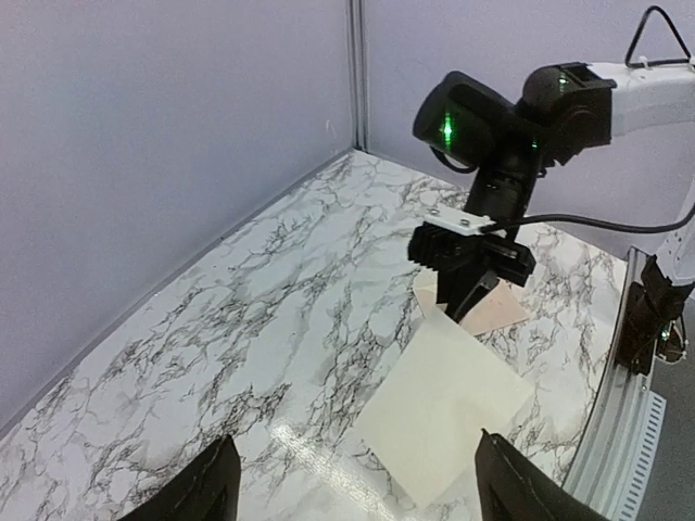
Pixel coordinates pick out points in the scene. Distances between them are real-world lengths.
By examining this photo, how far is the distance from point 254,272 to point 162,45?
1.374 ft

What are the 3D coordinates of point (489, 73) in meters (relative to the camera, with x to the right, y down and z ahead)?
(0.272, -0.392, 0.635)

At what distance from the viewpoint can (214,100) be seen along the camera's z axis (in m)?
0.57

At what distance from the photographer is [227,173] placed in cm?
66.7

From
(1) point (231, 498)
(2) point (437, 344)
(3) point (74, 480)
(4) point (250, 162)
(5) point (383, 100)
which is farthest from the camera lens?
(5) point (383, 100)

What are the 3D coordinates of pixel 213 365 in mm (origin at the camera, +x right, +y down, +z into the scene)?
(-211, 145, 509)

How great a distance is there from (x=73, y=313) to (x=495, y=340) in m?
0.69

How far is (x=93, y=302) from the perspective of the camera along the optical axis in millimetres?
527

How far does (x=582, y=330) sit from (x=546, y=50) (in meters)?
0.50

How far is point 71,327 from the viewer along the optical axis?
50.0cm

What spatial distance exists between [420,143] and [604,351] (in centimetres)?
61.5

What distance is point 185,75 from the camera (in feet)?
1.64

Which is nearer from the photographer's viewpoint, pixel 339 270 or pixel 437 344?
pixel 437 344

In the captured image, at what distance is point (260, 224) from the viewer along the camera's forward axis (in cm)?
72.4

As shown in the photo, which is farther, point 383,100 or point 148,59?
point 383,100

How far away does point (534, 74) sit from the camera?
0.28m

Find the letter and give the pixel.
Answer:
[440,402]

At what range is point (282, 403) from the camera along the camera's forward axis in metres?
0.47
